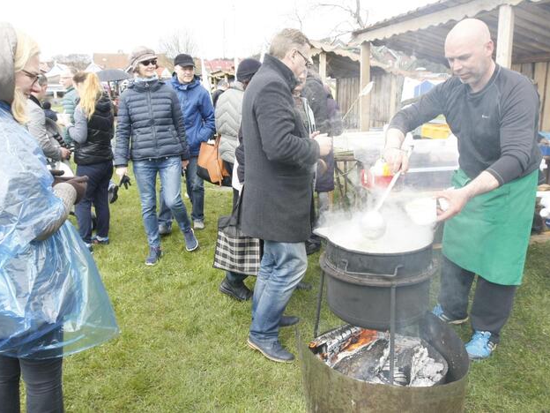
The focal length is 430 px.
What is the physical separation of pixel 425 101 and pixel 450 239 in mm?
1026

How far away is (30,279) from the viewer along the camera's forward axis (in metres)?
1.61

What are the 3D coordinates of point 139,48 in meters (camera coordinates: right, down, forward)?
(-1.39, -1.62, 4.46)

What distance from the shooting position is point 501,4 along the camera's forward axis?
4.35 m

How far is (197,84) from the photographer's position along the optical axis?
5.61 m

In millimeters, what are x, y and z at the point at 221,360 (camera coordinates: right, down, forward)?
(-382, 1102, 3106)

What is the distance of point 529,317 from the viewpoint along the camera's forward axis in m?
3.55

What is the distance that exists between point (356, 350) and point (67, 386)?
191 cm

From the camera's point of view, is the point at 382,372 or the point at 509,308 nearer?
the point at 382,372

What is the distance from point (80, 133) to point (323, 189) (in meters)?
2.76

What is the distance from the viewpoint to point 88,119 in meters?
4.68

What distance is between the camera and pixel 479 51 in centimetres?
251

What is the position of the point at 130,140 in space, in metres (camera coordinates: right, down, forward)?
(-1.52, -0.69, 4.58)

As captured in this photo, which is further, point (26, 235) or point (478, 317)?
point (478, 317)

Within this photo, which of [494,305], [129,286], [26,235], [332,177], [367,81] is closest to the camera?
[26,235]

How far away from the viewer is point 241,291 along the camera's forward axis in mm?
3961

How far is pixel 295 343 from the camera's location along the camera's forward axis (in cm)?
328

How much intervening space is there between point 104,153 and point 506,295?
13.6 ft

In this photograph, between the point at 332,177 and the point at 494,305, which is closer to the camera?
the point at 494,305

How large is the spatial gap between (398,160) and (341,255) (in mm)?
912

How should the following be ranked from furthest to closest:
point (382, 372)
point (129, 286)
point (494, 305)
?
1. point (129, 286)
2. point (494, 305)
3. point (382, 372)

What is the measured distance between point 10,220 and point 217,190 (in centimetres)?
642

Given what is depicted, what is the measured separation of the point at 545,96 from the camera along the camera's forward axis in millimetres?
6900
